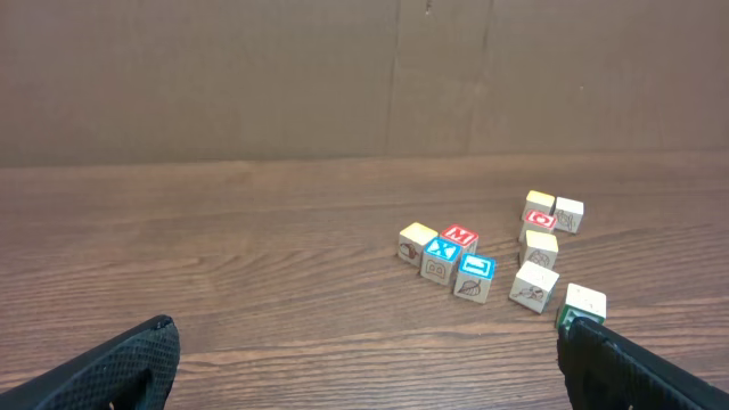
foreground pick, the point at 88,231 vs the point at 534,16 = point at 88,231
relative depth the point at 507,19 wrt the point at 416,207 (cm) = 7.4
the point at 558,124 depth (from camera) (cm) = 66.1
the point at 216,71 depth value (cm) = 53.5
the point at 416,207 to the point at 534,16 dist (cm) = 36.3
Euclidean distance the point at 161,29 to the point at 216,71 (cm) = 8.5
the point at 161,29 camera depth (cm) = 49.8
